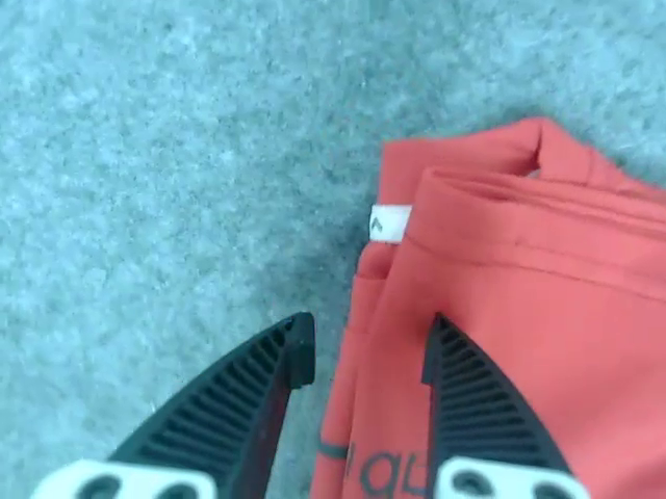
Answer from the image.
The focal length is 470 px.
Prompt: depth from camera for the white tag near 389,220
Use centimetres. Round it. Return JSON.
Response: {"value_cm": 14}

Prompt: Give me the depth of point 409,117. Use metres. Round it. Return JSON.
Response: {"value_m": 0.15}

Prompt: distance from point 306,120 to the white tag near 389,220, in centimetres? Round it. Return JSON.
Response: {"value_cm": 4}

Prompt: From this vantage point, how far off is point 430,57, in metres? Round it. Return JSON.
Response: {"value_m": 0.15}

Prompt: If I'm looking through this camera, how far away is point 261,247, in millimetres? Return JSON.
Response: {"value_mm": 153}

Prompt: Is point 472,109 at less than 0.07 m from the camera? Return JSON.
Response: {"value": false}

